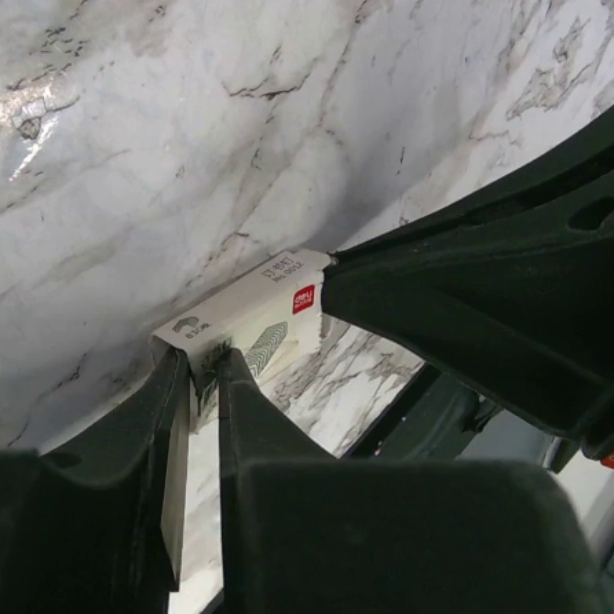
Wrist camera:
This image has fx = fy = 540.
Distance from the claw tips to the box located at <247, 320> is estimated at 0.6 inches.
